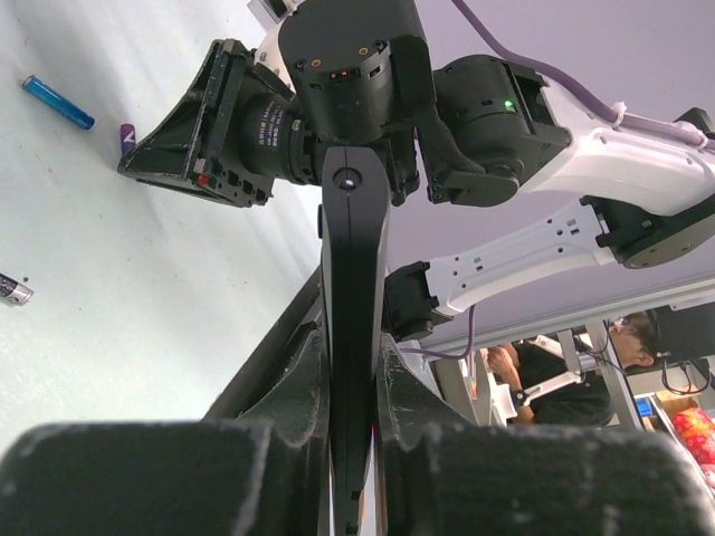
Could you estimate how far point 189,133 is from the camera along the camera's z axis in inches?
11.73

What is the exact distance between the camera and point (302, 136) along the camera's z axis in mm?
271

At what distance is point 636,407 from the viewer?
0.961 m

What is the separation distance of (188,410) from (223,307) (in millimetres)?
102

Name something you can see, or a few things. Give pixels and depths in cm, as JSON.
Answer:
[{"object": "remote", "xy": [355, 247], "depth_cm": 8.1}]

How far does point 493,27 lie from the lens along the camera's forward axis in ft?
2.272

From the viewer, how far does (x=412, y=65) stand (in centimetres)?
21.1

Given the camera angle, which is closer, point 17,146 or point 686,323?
point 17,146

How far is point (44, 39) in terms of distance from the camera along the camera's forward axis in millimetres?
293

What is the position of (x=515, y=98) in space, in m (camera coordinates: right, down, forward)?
(0.093, -0.104, 0.260)

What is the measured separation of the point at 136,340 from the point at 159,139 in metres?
0.141

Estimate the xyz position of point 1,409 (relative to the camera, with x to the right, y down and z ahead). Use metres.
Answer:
(-0.175, 0.067, 0.211)

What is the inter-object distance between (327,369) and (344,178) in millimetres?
46

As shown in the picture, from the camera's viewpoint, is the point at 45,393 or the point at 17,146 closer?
the point at 45,393

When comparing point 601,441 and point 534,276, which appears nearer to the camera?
point 601,441

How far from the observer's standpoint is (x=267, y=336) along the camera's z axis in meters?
0.448

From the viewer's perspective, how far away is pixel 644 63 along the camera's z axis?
0.673 meters

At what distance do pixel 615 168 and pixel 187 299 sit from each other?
1.109 feet
